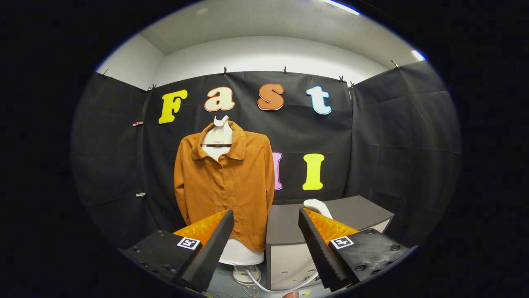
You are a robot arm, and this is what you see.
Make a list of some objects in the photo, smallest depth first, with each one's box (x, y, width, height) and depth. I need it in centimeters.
1. brown button-up shirt: [174, 121, 100, 131], 49.5 cm
2. yellow letter: [159, 89, 29, 35], 83.0 cm
3. yellow letter: [204, 87, 31, 25], 87.7 cm
4. orange letter: [257, 84, 27, 26], 90.9 cm
5. pink letter: [272, 152, 10, 38], 92.2 cm
6. blue letter: [306, 86, 25, 29], 92.3 cm
7. black curtain: [144, 71, 208, 159], 92.7 cm
8. yellow letter: [303, 154, 21, 36], 93.7 cm

